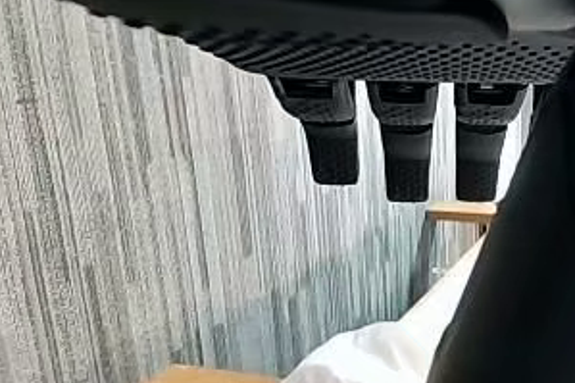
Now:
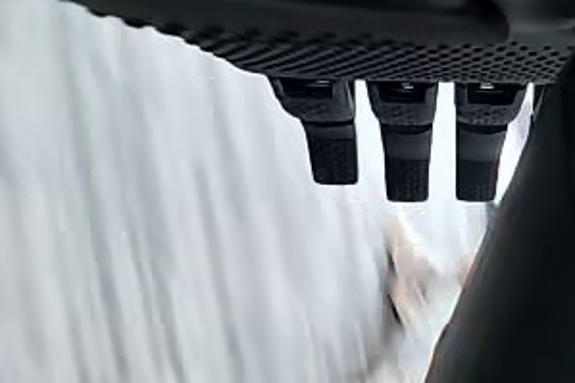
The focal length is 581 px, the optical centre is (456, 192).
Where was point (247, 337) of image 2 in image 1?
[257, 170]
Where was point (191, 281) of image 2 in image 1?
[213, 113]
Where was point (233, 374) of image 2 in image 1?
[244, 199]
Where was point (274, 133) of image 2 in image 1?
out of view
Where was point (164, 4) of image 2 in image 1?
on the gripper
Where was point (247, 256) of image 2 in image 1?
[261, 99]
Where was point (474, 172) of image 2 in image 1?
on the gripper
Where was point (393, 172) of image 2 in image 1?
on the gripper
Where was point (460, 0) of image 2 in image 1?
on the gripper
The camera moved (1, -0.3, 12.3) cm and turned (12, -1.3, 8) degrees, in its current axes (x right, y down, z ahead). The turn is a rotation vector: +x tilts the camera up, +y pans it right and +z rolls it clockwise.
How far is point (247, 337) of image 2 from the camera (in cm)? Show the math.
Match in image 1: (257, 170)
Lens distortion: small
With the camera's turn undone = (257, 170) rotated by (-12, 1.3, -8) degrees = (275, 320)
Parallax in x = 275 - 247 = 28 px
Pixels from centre = 275 - 456 = -181 px
Depth = (focal length * move right - pixels from centre * move ahead) / parallax = (581 * 1 - (-181) * 12.3) / 28 = (581 - (-2226.3)) / 28 = 2807.3 / 28 = 100.3 cm
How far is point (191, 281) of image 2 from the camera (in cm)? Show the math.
Match in image 1: (213, 113)
Lens distortion: small
With the camera's turn undone = (213, 113) rotated by (-12, 1.3, -8) degrees = (228, 268)
Parallax in x = 228 - 191 = 37 px
Pixels from centre = 228 - 456 = -228 px
Depth = (focal length * move right - pixels from centre * move ahead) / parallax = (581 * 1 - (-228) * 12.3) / 37 = (581 - (-2804.4)) / 37 = 3385.4 / 37 = 91.5 cm
